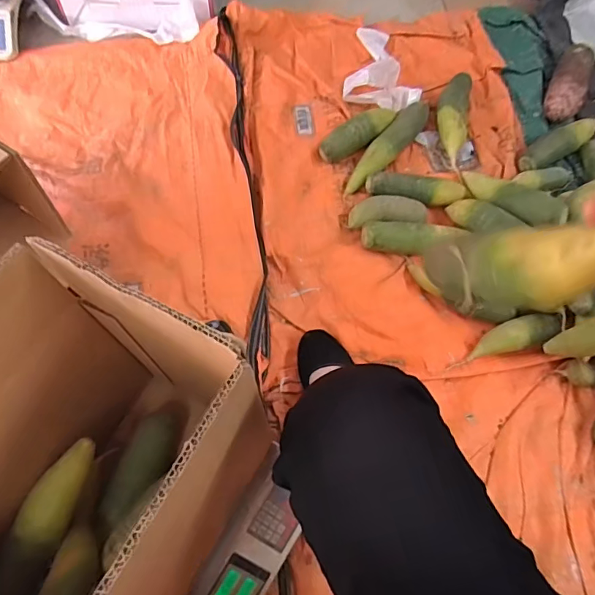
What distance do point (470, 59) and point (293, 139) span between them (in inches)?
19.52

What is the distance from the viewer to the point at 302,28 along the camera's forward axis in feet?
3.769

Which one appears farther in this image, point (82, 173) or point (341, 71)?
point (341, 71)

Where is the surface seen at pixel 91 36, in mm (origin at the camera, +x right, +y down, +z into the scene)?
(-476, -601, 1089)

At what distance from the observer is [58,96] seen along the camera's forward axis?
40.18 inches

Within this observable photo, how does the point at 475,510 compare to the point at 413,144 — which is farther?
the point at 413,144

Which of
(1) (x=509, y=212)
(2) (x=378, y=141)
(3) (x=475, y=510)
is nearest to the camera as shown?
(3) (x=475, y=510)

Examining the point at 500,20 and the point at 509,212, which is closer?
the point at 509,212

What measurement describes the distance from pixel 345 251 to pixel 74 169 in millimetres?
535

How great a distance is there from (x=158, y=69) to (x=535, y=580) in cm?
111.6

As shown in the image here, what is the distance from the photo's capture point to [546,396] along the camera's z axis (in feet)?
2.586

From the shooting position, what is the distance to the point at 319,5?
1.321m

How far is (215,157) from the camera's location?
928mm

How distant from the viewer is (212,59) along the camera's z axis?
1048 millimetres

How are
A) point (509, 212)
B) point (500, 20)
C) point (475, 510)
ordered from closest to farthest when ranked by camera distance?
point (475, 510) → point (509, 212) → point (500, 20)

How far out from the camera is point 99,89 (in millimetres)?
1030

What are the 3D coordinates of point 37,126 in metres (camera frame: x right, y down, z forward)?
(-0.543, -0.357, 0.988)

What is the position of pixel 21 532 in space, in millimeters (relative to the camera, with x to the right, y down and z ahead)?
(-273, 232, 467)

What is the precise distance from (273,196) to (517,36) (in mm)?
784

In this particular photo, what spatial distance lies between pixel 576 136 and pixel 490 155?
0.568 ft

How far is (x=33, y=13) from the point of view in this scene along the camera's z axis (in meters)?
1.096

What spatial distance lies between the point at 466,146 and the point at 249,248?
0.536 metres

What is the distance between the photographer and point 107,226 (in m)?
0.871
